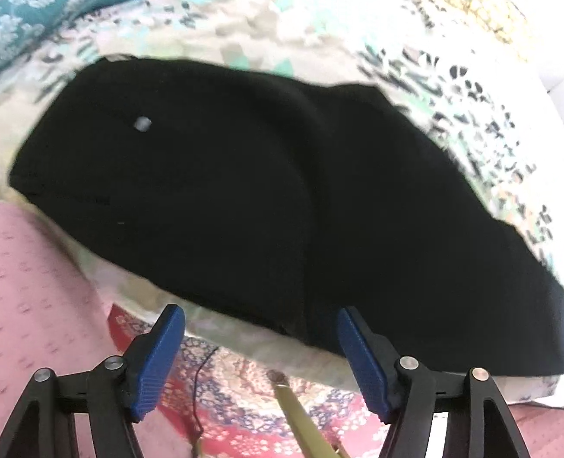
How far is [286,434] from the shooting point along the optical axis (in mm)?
516

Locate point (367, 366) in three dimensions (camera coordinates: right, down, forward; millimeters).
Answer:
(30, 46, 78)

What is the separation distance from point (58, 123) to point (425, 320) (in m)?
0.359

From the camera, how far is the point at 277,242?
0.611ft

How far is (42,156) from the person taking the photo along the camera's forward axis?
0.489 feet

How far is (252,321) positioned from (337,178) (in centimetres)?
13.0

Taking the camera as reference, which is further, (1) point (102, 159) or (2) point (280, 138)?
(2) point (280, 138)

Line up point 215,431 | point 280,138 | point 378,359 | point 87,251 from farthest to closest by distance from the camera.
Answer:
1. point 215,431
2. point 280,138
3. point 87,251
4. point 378,359

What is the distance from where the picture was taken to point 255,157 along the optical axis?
20.3 centimetres

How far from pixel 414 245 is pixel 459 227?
0.244 ft

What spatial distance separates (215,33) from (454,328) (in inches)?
17.13

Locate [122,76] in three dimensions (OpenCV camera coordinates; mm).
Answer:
(-135, -136, 174)

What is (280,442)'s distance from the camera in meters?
0.506

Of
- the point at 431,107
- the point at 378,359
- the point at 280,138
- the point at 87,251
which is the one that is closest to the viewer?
the point at 378,359

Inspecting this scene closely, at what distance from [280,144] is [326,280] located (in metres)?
0.114

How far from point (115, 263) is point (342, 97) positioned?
0.250m

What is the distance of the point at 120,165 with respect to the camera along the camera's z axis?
0.169m

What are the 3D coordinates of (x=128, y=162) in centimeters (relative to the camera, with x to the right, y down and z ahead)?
(-11.4, -5.1, 17.2)

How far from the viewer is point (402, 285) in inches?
7.78

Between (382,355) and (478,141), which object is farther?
(478,141)

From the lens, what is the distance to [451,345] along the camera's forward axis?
0.192 meters

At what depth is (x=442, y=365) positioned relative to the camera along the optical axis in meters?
0.186

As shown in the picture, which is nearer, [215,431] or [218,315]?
[218,315]
